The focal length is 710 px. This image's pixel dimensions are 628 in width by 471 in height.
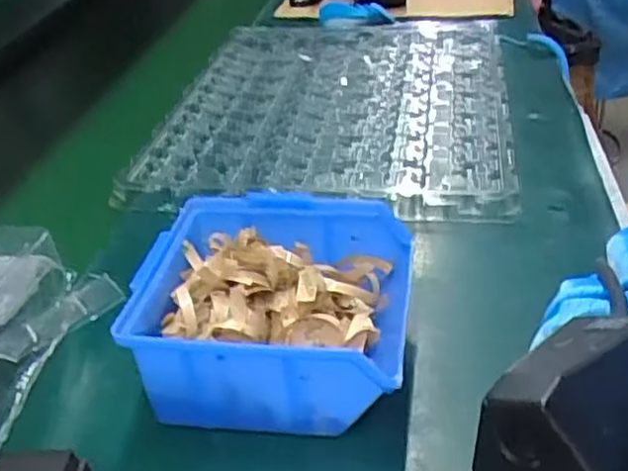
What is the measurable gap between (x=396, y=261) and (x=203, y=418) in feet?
0.446

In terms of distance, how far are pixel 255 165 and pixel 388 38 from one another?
11.40 inches

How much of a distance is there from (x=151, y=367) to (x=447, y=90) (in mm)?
450

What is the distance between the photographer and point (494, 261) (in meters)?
0.461

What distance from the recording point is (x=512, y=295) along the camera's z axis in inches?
16.97

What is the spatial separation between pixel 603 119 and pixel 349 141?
1746 mm

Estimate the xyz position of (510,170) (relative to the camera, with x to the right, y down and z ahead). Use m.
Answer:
(0.147, -0.048, 0.527)

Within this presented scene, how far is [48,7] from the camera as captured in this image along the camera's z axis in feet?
4.752

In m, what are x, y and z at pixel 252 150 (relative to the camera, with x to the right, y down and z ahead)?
(-0.050, -0.069, 0.586)

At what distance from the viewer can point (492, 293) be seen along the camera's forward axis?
43.6 cm

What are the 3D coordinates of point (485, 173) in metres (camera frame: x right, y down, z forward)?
(0.129, -0.047, 0.533)

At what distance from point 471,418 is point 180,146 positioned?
0.346 m

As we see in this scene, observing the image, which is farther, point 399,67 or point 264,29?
point 264,29

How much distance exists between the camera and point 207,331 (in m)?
0.351

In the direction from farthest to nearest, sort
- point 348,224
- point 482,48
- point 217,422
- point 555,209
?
point 482,48 > point 555,209 > point 348,224 > point 217,422

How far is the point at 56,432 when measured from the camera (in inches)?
14.64

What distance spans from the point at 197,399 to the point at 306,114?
350mm

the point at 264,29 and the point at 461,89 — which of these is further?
the point at 264,29

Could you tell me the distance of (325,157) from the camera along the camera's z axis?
573mm

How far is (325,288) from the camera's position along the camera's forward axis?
0.382m

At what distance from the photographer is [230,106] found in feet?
2.150

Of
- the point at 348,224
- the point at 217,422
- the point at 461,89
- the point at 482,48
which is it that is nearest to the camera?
the point at 217,422

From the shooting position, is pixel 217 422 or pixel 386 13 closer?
pixel 217 422
